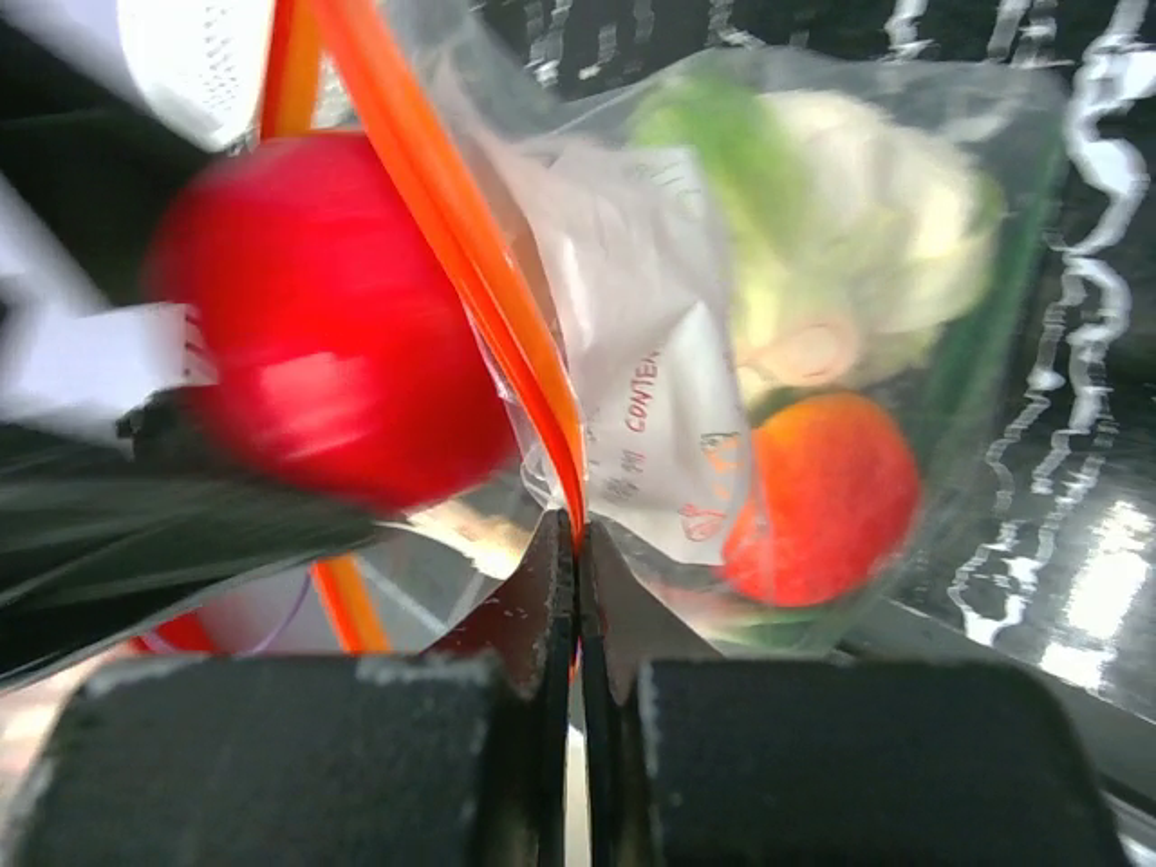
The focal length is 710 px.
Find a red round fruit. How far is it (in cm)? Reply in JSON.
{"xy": [354, 389], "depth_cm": 11.6}
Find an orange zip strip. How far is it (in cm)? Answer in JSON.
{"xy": [499, 324], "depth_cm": 11.4}
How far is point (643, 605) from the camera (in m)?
0.097
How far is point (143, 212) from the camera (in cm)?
13.9
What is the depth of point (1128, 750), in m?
0.244
